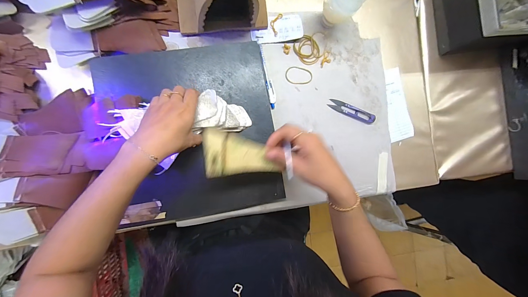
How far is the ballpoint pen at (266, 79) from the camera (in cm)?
44.7
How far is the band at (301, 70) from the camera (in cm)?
45.9
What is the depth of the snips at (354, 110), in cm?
46.6
